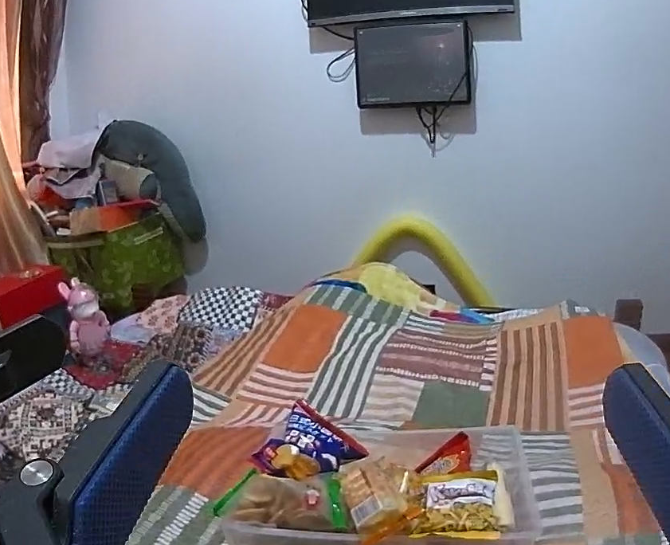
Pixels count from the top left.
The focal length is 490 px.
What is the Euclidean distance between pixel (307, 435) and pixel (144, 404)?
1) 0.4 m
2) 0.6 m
1

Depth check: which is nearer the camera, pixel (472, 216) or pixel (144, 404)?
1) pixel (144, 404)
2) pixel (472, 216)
1

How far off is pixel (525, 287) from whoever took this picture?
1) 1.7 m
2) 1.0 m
1

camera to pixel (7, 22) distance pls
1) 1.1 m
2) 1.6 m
2

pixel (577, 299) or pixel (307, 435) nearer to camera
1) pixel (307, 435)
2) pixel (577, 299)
1

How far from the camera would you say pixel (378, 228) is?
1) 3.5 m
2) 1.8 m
2

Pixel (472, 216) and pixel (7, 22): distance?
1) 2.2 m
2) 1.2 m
1

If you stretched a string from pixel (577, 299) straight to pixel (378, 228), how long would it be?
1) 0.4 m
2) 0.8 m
2

